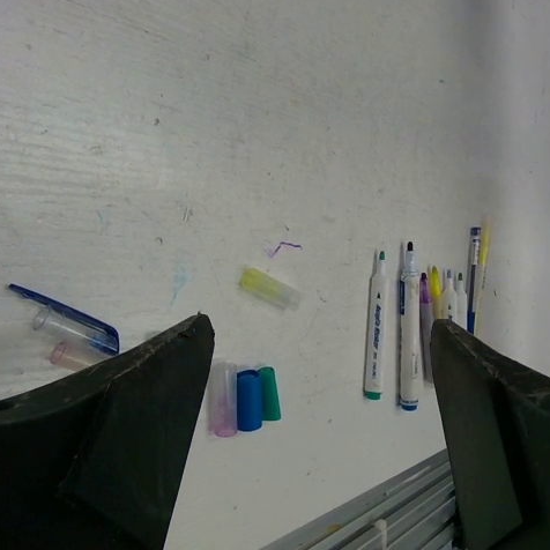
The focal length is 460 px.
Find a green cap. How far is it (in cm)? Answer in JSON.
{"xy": [270, 402], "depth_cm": 26.6}
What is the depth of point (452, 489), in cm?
47.2
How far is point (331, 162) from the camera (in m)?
0.300
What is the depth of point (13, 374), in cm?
17.9
